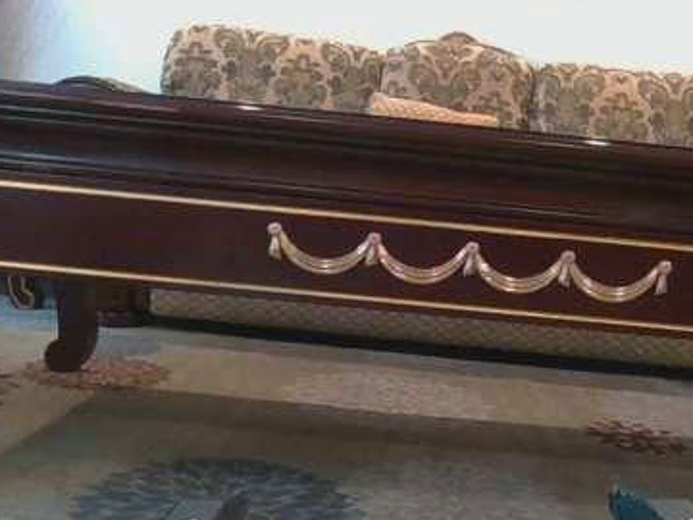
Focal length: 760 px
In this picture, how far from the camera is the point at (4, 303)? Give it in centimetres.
229.1 cm
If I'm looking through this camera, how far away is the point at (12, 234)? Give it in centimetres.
88.0 cm
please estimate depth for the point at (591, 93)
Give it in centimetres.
259.2 cm
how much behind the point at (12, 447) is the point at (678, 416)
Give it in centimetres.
48.4 cm
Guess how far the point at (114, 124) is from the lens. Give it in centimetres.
84.1 cm
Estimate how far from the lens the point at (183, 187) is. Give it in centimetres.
85.7 cm
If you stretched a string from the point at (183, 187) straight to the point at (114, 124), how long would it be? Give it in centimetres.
9.7 cm
